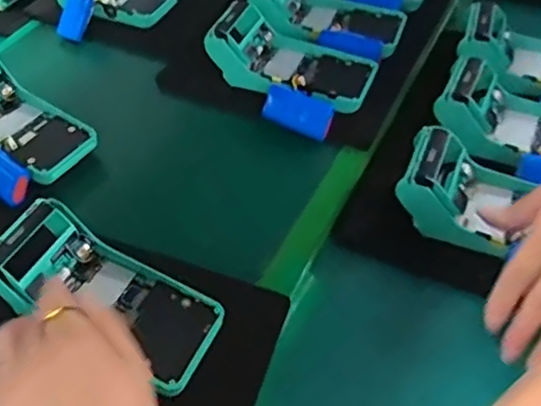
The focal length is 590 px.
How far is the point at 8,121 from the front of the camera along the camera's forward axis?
1.905ft

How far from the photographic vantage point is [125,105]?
63.0 cm

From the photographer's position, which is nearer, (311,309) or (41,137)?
(311,309)

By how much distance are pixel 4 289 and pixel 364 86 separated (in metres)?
0.40

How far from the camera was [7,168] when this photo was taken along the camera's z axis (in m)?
0.52

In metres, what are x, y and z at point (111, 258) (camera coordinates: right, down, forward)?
(-0.128, 0.044, 0.465)

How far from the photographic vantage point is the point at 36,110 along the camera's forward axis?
1.923 ft

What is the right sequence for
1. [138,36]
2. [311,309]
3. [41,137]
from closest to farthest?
1. [311,309]
2. [41,137]
3. [138,36]

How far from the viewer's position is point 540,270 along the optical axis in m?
0.43

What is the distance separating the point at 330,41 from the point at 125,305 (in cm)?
36.2

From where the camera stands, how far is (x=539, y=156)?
53.7 centimetres

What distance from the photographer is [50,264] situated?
42.8cm

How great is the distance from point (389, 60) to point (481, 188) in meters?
0.18

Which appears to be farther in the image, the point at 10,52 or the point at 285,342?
the point at 10,52

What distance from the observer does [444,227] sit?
500 mm

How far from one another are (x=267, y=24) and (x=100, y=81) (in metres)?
0.20

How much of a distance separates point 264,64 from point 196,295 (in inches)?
11.72

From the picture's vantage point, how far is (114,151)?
0.60 meters

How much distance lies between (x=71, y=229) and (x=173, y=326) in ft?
0.35

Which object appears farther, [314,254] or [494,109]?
[494,109]

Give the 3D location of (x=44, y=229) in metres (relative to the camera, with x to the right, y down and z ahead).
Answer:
(-0.180, 0.021, 0.457)

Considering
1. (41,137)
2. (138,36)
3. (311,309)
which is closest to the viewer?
(311,309)

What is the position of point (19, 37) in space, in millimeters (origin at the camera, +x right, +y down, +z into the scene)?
(-324, -213, 718)
